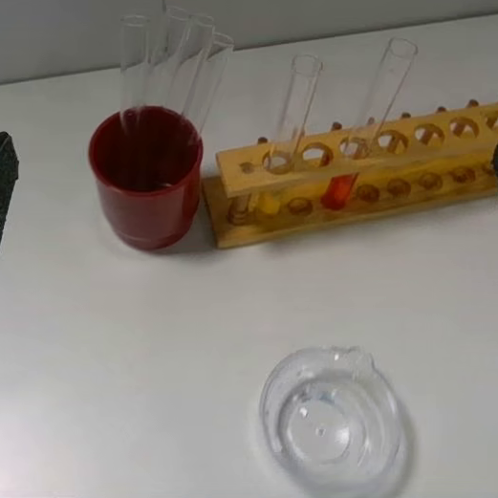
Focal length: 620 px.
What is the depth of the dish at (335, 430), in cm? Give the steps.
Real size ≈ 10.1 cm
Edges: (260, 422), (405, 422)
Apparent size = 405 − 260 = 145 px
Distance from the camera = focal length × real size / apparent size = 620 × 10.1 / 145 = 43.2 cm
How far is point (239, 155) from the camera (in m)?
0.451
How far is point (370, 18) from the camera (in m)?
0.643
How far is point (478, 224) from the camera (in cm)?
52.2
